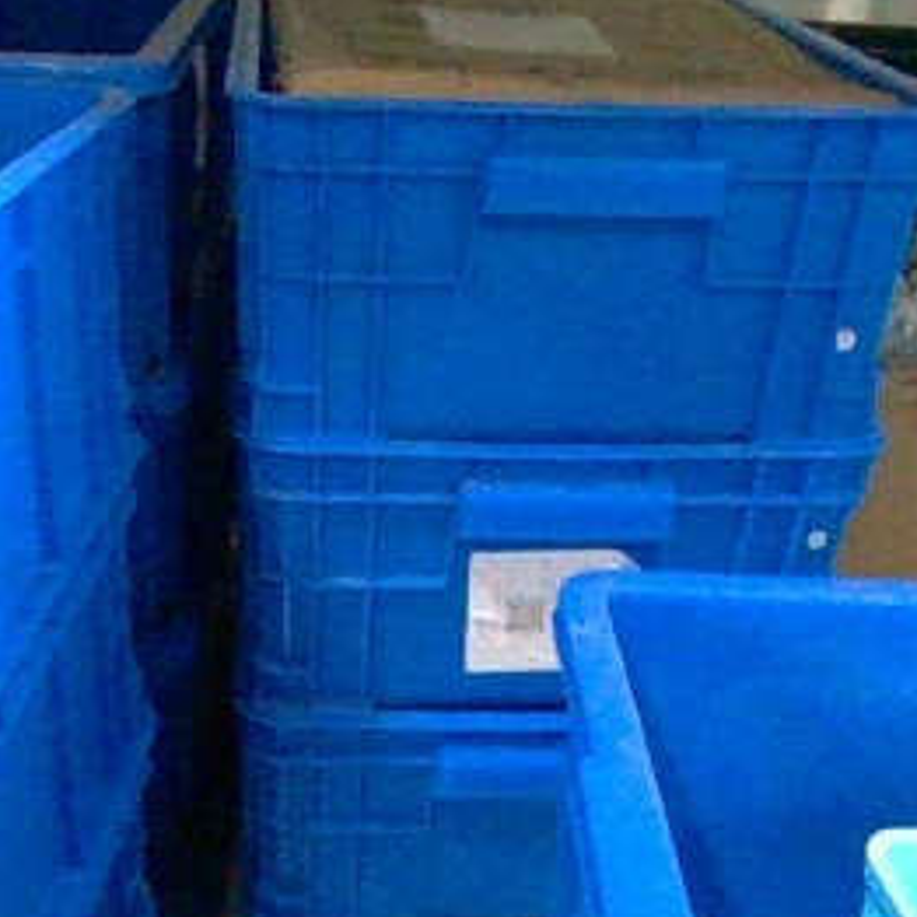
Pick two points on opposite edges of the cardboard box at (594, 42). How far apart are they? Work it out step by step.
True size ~ 27.8 cm
Opposite edges: (271, 22), (809, 56)
Size in pixels = sqrt((809 - 271)**2 + (56 - 22)**2) = 539 px
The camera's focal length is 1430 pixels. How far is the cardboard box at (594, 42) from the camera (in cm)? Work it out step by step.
Distance from the camera = focal length * true size / size in pixels = 1430 * 27.8 / 539 = 73.8 cm
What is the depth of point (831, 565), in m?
0.719
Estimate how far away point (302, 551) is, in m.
0.693
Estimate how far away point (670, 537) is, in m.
0.693
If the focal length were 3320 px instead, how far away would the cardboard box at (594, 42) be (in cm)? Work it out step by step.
Distance from the camera = focal length * true size / size in pixels = 3320 * 27.8 / 539 = 171.2 cm
